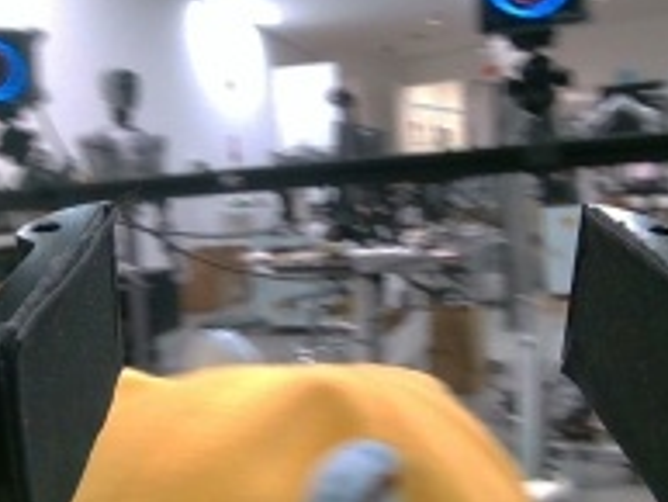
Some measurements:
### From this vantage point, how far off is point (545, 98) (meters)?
0.968m

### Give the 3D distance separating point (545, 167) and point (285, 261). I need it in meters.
1.565m

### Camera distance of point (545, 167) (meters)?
0.993m

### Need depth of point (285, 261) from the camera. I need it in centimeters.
248.9cm

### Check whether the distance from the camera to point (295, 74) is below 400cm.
Nope

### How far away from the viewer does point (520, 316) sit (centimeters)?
219.3cm

